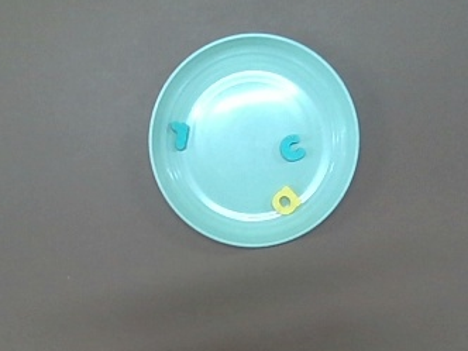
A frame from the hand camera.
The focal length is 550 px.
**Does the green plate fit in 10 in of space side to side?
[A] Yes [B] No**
A

